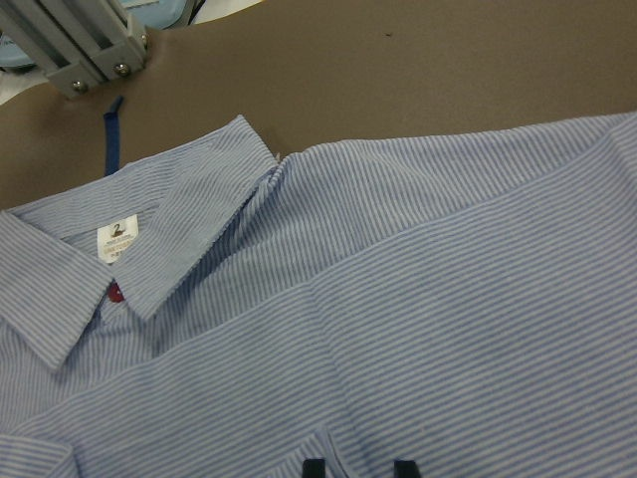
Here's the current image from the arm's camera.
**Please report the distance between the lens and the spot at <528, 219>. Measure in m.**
~0.193 meters.

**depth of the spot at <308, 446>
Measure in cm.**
~17.0 centimeters.

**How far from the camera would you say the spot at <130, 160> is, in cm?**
~28.4 centimeters.

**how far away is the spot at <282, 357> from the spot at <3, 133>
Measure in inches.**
~11.2 inches.

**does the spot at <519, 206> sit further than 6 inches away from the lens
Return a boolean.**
True

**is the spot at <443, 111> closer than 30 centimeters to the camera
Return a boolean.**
True

